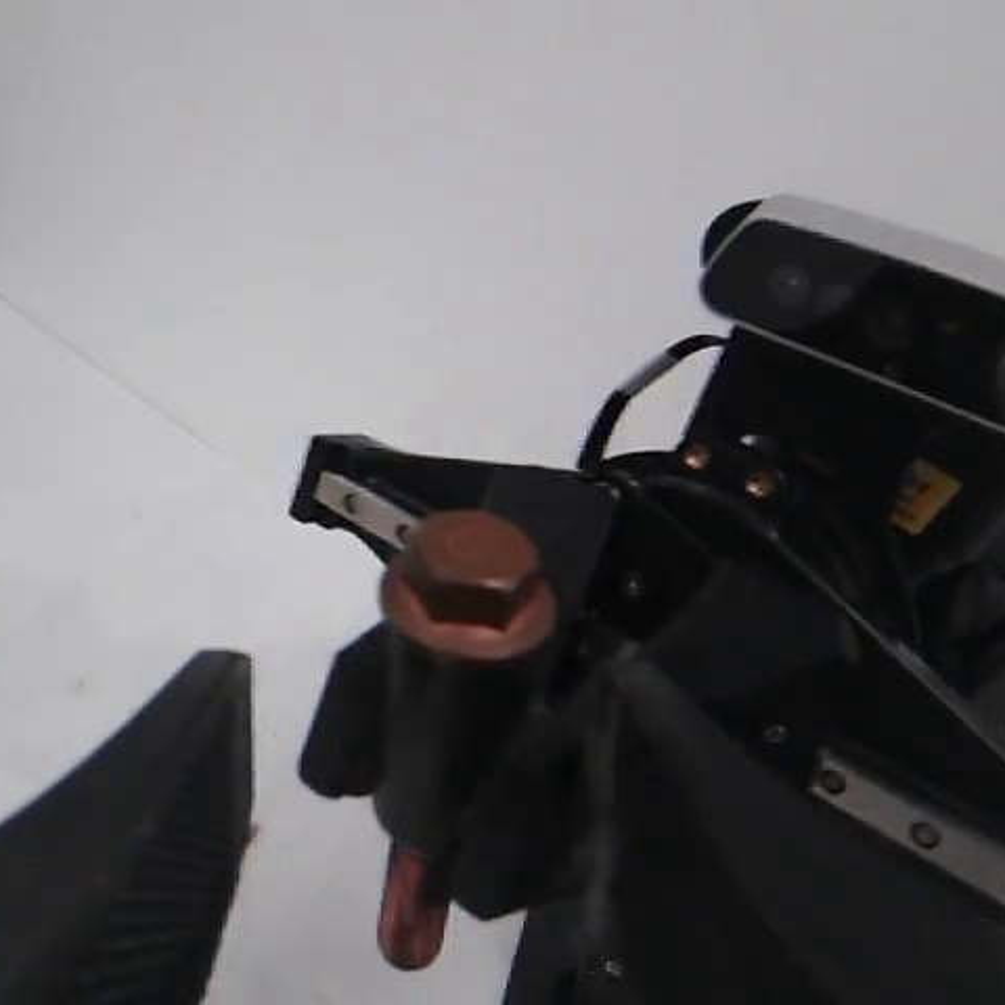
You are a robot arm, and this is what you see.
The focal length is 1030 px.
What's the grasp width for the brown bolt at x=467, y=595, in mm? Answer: Around 20 mm across.
